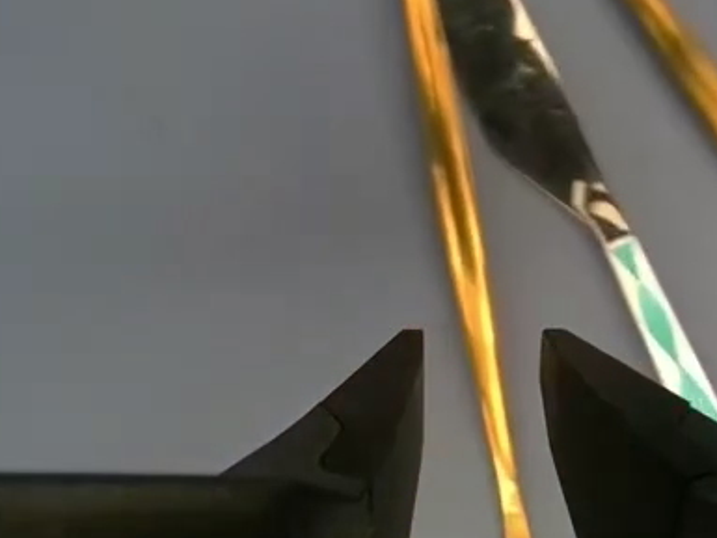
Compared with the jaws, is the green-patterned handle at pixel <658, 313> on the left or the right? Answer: right
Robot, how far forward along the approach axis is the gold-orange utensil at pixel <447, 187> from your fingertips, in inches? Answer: 1.3
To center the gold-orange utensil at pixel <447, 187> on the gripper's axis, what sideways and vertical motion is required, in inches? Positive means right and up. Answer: -0.2, 0.9
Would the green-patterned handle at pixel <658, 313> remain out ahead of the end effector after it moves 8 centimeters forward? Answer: no
